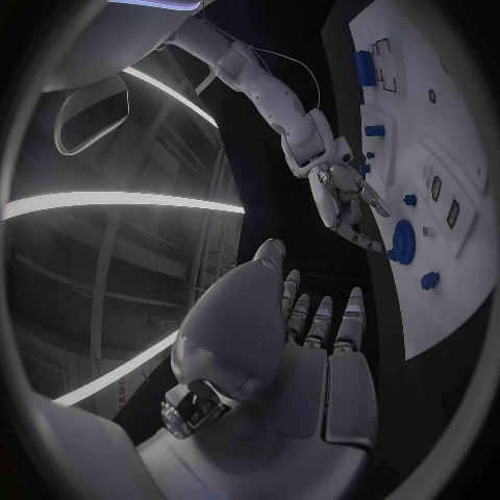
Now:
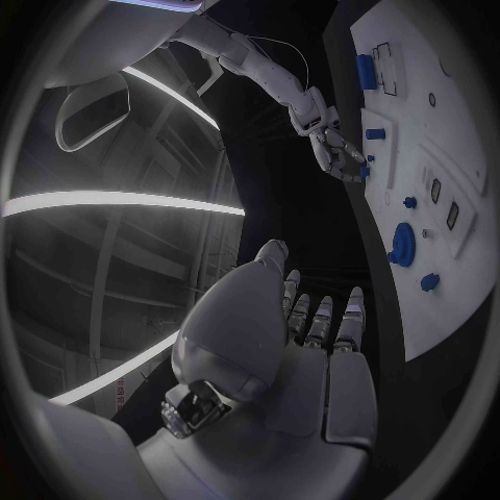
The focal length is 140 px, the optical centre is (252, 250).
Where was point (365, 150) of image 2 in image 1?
[364, 147]
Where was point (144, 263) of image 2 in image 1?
[144, 262]
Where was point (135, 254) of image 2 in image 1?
[135, 254]
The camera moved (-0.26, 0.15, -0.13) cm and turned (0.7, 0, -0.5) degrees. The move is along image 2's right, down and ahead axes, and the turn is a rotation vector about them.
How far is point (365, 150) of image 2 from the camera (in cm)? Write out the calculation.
Same point in image 1: (364, 147)
Lens distortion: too large to triangulate
Depth by eye: about 25.0 cm
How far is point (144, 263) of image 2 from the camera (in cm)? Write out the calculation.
Same point in image 1: (144, 262)
Lens distortion: too large to triangulate
Depth by eye: about 164.5 cm
